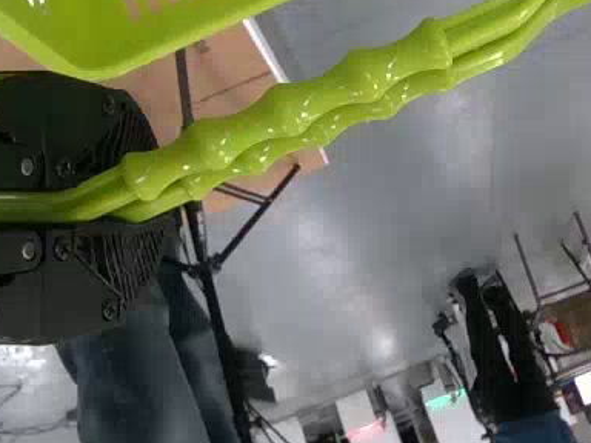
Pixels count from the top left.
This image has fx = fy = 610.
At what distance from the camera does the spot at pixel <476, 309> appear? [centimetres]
around 455.6 centimetres
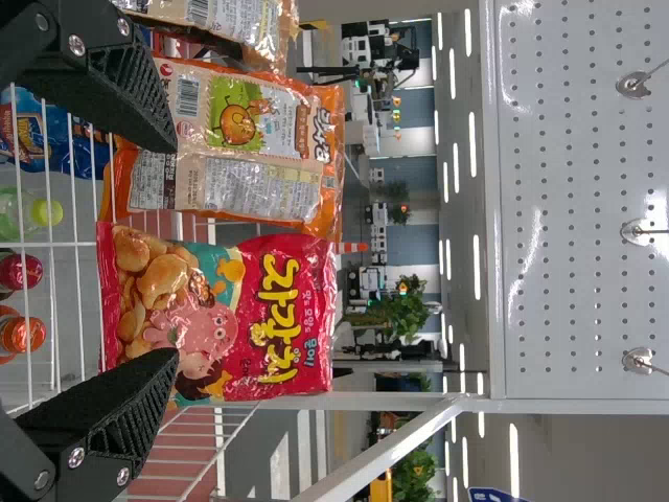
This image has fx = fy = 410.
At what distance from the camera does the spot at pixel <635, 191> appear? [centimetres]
around 39.9 centimetres
